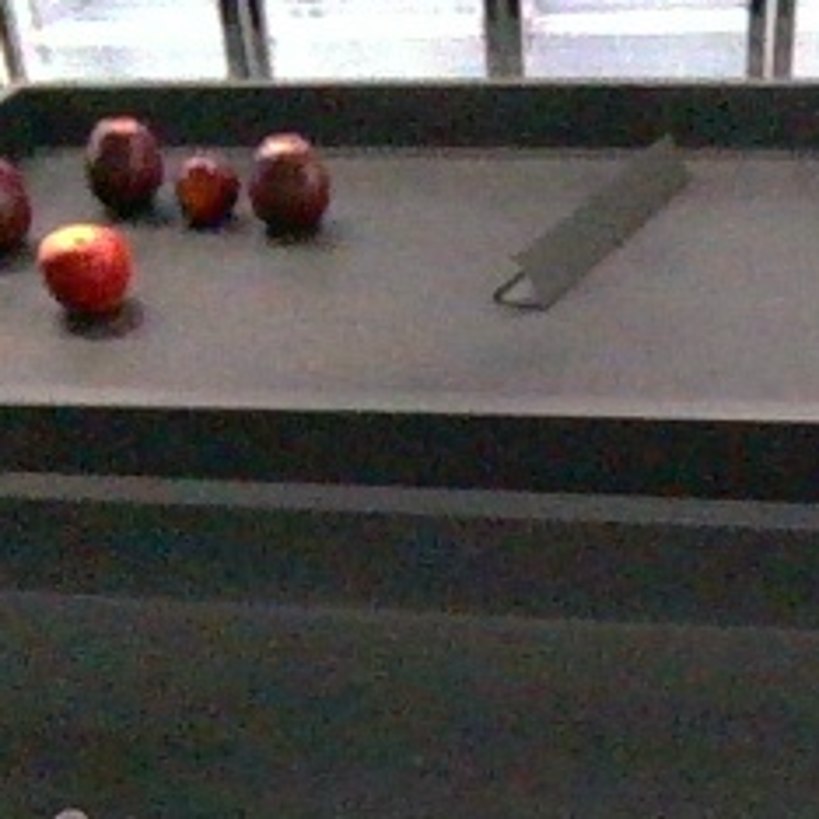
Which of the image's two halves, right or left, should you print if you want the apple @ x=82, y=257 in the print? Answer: left
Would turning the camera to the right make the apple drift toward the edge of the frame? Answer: yes
